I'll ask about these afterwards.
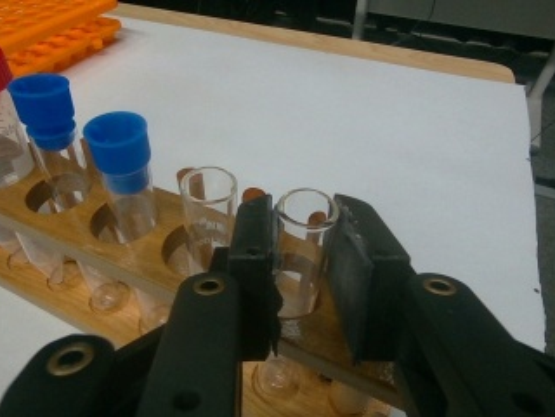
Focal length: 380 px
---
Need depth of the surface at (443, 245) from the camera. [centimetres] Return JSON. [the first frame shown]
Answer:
{"value_cm": 23.0}
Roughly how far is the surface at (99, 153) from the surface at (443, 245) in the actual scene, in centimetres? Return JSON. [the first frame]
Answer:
{"value_cm": 20.8}
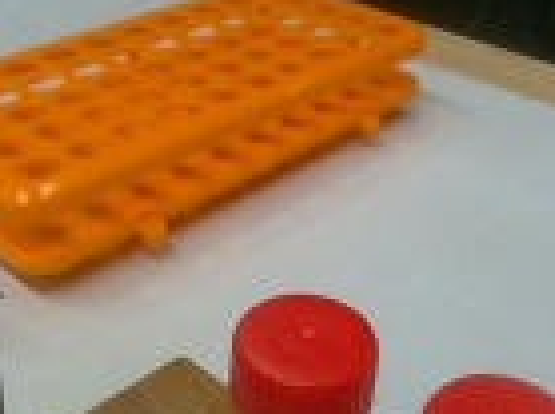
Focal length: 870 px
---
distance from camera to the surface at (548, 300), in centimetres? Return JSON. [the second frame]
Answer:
{"value_cm": 33.2}
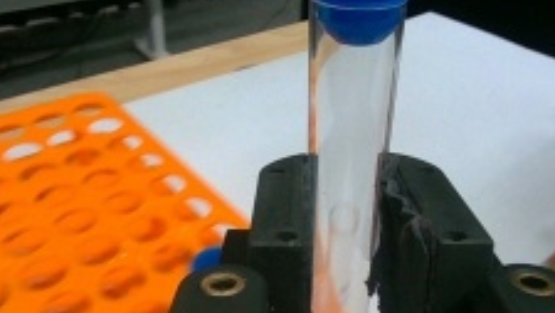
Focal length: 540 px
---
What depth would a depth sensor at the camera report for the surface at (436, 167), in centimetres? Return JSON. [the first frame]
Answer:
{"value_cm": 28.1}
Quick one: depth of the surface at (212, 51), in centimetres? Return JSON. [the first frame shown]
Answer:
{"value_cm": 42.0}
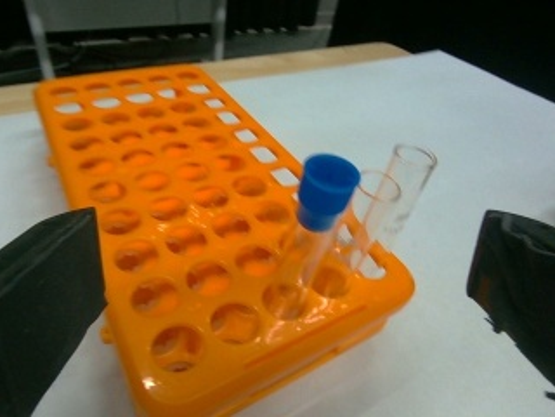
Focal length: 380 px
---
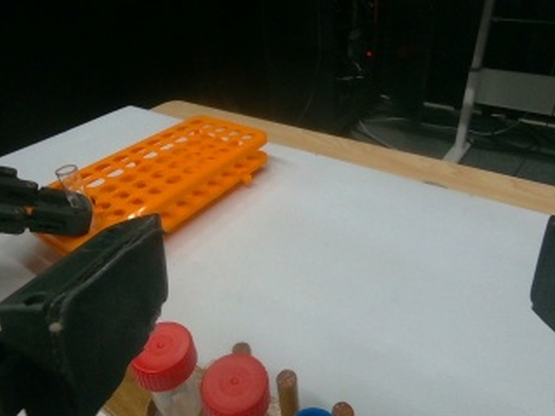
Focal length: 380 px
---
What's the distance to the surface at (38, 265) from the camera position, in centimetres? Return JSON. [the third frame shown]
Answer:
{"value_cm": 21.8}
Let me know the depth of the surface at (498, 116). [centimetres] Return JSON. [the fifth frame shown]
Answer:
{"value_cm": 192.1}
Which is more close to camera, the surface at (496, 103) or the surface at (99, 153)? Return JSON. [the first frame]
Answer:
{"value": "surface at (99, 153)"}
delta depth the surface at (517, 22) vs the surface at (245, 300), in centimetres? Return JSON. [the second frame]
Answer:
{"value_cm": 135.1}
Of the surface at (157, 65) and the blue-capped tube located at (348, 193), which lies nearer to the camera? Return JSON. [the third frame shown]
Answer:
{"value": "blue-capped tube located at (348, 193)"}
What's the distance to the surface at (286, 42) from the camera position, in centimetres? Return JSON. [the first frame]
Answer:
{"value_cm": 48.7}
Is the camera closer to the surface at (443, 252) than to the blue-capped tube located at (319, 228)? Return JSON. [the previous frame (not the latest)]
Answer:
{"value": false}
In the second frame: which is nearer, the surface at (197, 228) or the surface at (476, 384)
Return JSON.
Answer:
{"value": "surface at (476, 384)"}
